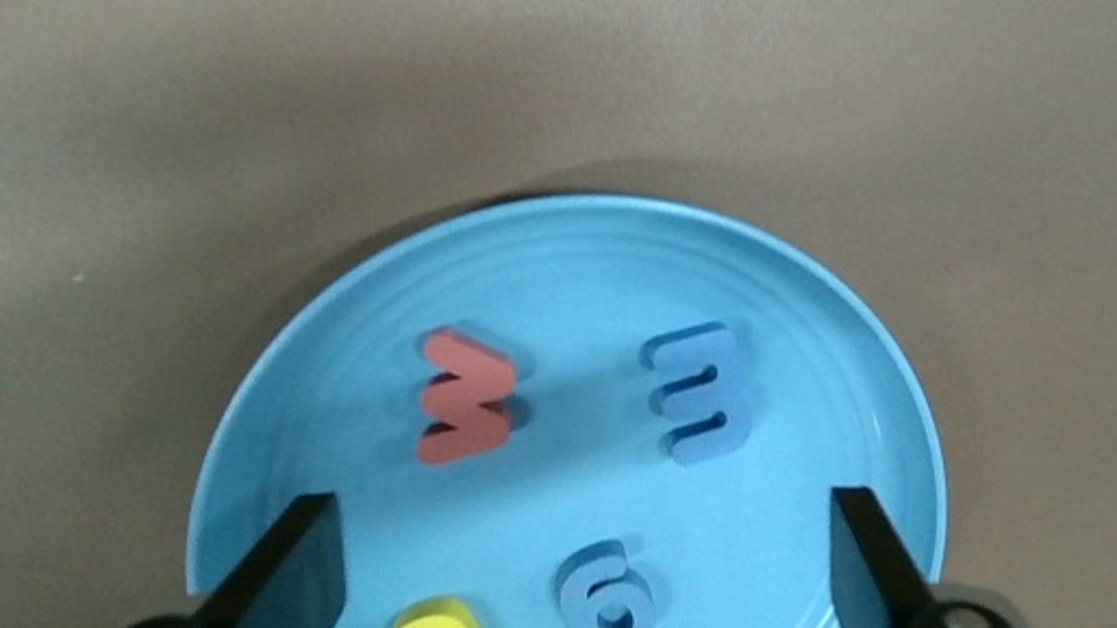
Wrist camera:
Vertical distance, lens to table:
223 mm
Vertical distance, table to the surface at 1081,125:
0 mm
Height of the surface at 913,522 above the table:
19 mm
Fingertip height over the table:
72 mm
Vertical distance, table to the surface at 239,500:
18 mm
